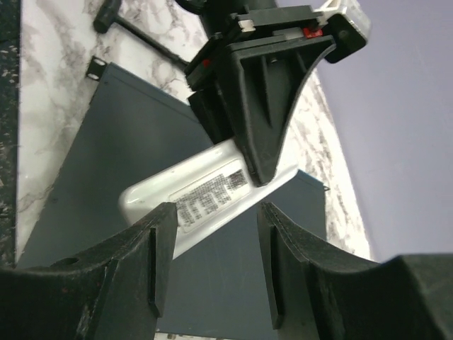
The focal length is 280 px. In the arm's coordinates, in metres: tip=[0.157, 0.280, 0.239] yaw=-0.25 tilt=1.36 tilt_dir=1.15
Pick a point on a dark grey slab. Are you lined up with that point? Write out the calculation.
Dark grey slab: at (137, 131)
Going straight down, the gripper lands at: (198, 215)
Offset right in the image ≈ 0.010 m (measured in the arm's xy plane; from this camera angle, the point appears left of the landing spot)
Offset up in the image ≈ 0.144 m
Image right, in the arm's axes = (cos(yaw), sin(yaw)) = (cos(-0.25), sin(-0.25)) = (0.969, -0.247)
Image up, in the arm's axes = (-sin(yaw), cos(yaw)) = (0.247, 0.969)
Move = offset right × image right + offset up × image up = 0.010 × (0.969, -0.247) + 0.144 × (0.247, 0.969) = (0.045, 0.137) m
Target = tip + move = (0.157, 0.280) + (0.045, 0.137) = (0.202, 0.417) m
Distance to move = √(0.045² + 0.137²) = 0.144 m
Lined up (within 0.02 m)? 0.144 ≥ 0.02, so no
